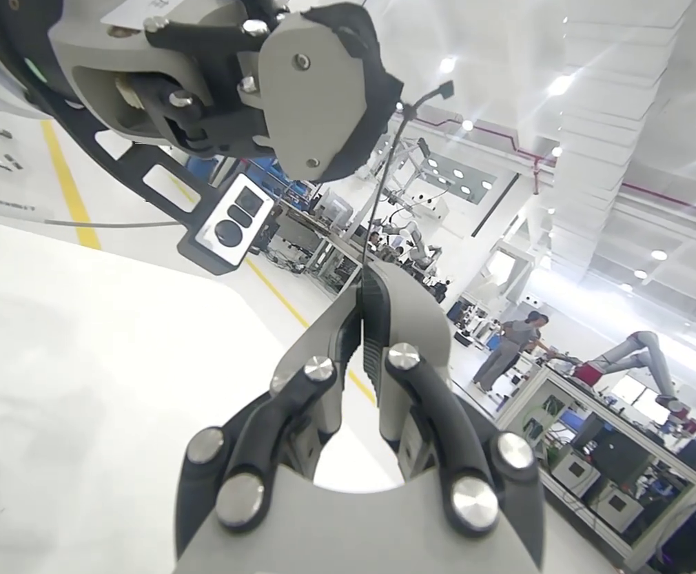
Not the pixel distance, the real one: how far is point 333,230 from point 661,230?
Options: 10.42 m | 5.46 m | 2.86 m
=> 5.46 m
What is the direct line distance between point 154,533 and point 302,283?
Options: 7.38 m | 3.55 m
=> 3.55 m
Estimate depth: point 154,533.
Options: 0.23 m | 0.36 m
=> 0.23 m
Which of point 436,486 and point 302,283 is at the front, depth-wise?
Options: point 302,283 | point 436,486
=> point 436,486
